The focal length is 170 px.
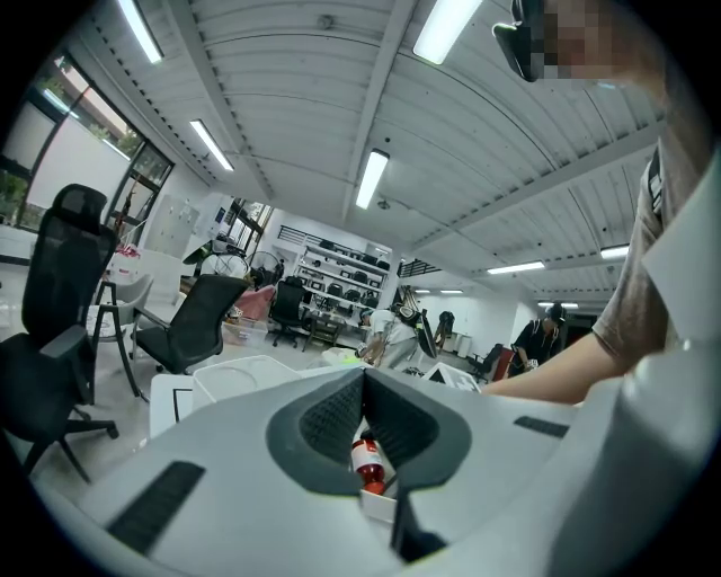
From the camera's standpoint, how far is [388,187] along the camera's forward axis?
2.463 m

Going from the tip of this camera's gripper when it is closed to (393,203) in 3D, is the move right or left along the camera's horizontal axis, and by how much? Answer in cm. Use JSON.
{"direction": "right", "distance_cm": 56.1}

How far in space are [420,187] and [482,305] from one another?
4.398 m

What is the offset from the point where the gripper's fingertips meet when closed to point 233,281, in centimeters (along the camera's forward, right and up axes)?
(75.9, -76.1, 8.6)

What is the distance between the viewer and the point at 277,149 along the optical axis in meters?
2.037

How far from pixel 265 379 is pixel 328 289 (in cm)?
321.8

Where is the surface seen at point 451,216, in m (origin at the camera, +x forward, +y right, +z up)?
(2.596, 1.536, 1.195)

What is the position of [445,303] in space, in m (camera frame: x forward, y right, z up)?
(5.128, 2.706, -0.550)

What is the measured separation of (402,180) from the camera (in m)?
2.201

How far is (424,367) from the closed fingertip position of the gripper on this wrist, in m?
4.214

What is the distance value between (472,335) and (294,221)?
649.5cm

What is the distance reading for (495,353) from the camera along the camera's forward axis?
3600mm

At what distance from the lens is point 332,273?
3505 millimetres

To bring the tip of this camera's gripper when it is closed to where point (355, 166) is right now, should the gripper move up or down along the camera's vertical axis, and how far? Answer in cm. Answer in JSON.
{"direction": "up", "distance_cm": 159.2}

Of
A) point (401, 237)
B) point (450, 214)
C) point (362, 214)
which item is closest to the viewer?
point (450, 214)

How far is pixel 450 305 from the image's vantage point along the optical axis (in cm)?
504.8

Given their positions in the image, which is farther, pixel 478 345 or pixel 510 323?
pixel 478 345

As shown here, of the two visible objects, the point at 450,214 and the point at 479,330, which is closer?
the point at 450,214

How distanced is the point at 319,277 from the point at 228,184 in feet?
10.882

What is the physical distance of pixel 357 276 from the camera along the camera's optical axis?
3.534m

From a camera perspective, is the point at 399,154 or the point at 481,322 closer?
the point at 399,154

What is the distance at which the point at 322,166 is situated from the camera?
2.275 meters

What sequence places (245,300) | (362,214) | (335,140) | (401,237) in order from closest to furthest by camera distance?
(335,140) → (245,300) → (362,214) → (401,237)

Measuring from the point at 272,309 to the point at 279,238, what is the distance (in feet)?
8.709

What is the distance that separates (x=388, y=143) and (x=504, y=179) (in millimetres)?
1451

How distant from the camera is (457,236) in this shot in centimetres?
297.1

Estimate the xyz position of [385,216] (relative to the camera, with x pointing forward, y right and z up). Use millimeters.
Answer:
(3315, 501, 1429)
